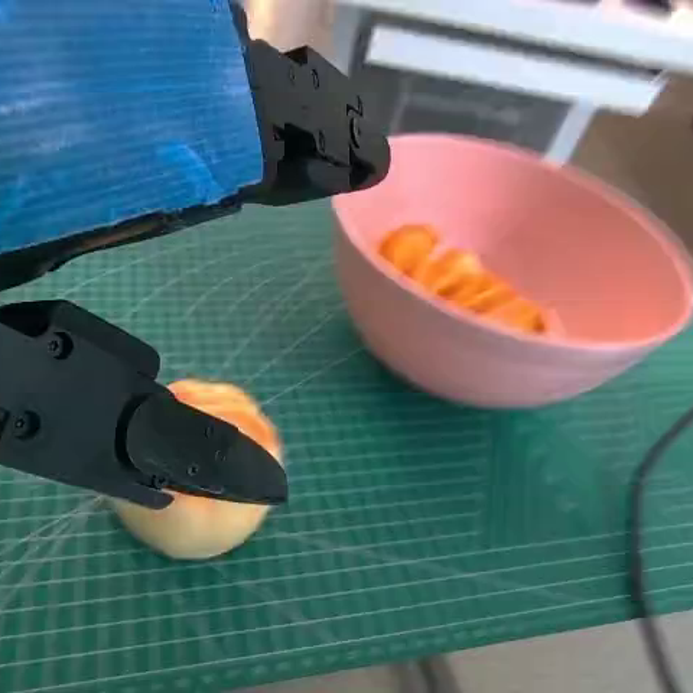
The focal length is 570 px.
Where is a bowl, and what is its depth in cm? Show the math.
Pixel: (537, 354)
Edge pixels: (334, 219), (667, 341)
Size in pixels = sqrt((667 - 334)^2 + (341 - 219)^2) = 355 px
Physical size ≈ 15.0 cm
Depth = focal length * physical size / size in pixels = 570 * 15.0 / 355 = 24.1 cm
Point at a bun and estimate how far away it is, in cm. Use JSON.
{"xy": [201, 527], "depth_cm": 20.5}
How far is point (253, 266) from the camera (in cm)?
39.4
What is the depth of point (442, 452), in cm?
30.1
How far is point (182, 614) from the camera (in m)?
0.22
